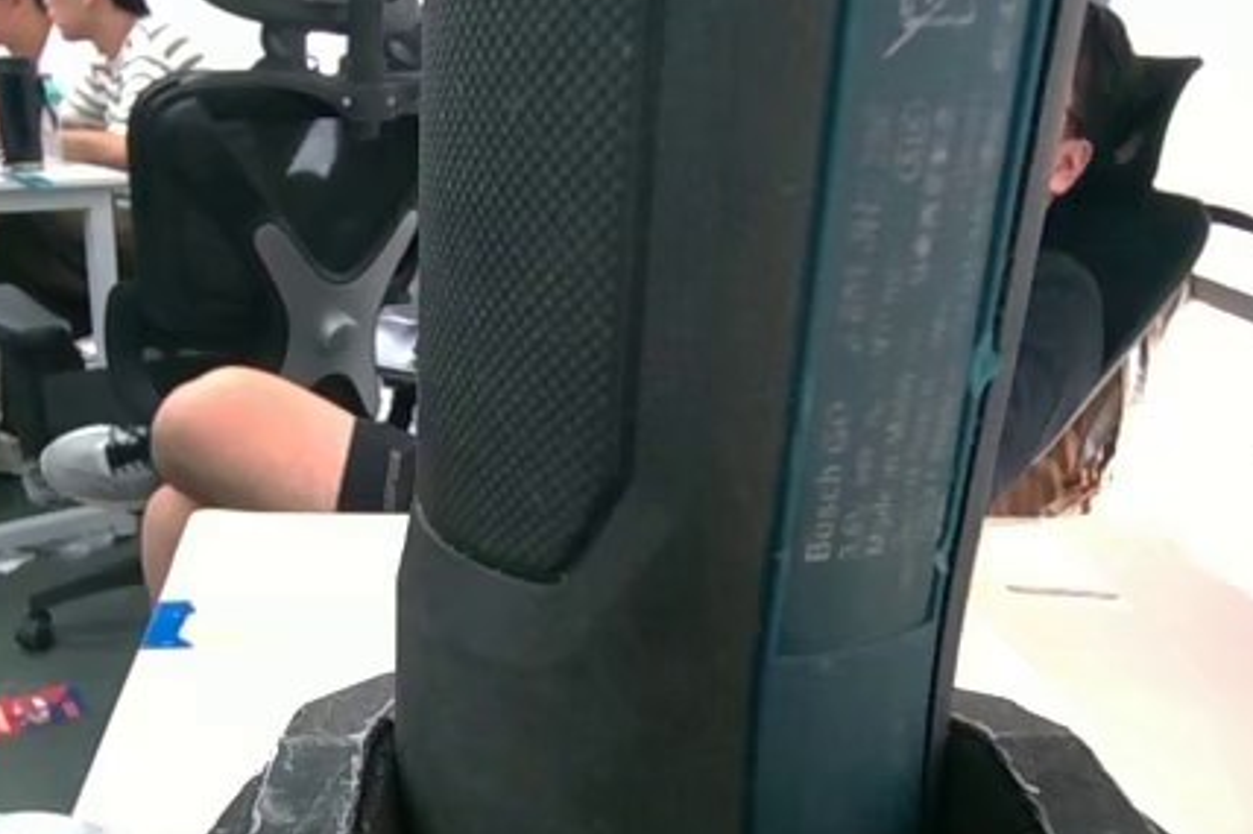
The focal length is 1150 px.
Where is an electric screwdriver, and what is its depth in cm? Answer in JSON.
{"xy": [736, 124], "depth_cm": 5.4}
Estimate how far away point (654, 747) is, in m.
0.063
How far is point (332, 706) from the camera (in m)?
0.082
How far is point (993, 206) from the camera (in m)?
0.058
